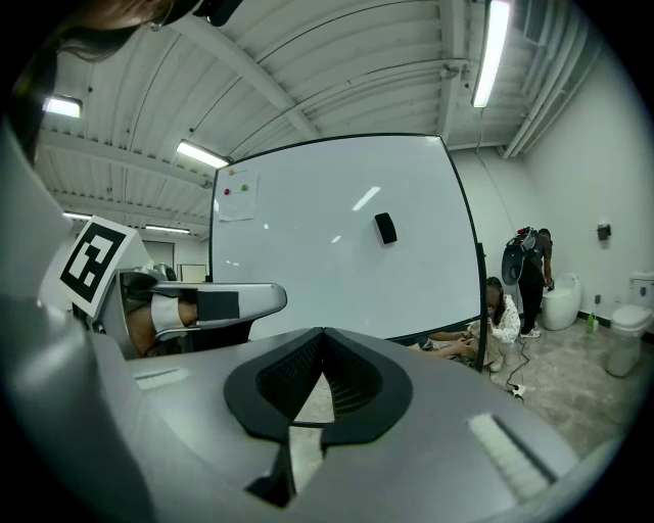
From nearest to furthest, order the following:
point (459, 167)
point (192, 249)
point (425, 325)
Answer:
point (425, 325), point (459, 167), point (192, 249)

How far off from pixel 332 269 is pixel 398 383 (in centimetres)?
47.0

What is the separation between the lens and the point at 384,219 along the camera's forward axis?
0.49 m

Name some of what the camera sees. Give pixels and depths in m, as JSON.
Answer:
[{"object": "eraser", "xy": [386, 229], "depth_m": 0.489}]

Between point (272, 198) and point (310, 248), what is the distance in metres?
0.25

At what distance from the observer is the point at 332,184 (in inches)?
20.99

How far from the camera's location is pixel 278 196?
54.4 cm

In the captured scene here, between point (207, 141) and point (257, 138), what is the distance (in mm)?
575

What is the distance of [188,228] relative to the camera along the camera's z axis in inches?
139.98

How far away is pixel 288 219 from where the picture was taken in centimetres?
53.5

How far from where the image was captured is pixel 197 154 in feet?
3.51

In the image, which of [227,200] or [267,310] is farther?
[227,200]

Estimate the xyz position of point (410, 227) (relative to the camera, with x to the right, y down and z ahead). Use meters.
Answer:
(0.292, -0.111, 0.501)

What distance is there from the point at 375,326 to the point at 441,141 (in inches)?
33.33

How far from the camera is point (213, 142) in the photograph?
125.5cm

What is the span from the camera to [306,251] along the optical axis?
0.52 m

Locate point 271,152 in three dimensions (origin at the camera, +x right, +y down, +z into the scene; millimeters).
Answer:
(-240, -452, 561)

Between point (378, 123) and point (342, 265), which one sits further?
point (378, 123)
